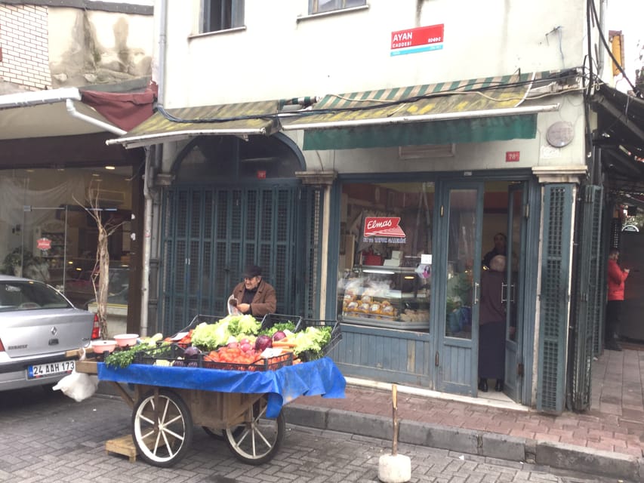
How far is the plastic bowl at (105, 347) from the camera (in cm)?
481.1
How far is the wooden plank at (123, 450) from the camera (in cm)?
482.8
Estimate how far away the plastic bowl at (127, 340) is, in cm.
485.9
